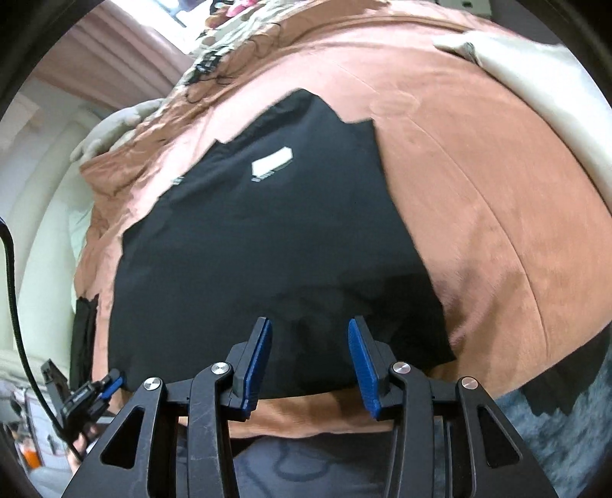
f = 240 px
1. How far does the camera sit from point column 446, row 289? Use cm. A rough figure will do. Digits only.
14
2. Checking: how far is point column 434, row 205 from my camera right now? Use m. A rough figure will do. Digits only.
0.16
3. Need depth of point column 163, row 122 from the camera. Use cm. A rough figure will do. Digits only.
63
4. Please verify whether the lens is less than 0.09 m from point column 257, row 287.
Nope.
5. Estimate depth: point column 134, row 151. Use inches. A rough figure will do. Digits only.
26
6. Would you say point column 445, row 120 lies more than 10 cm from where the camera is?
Yep.
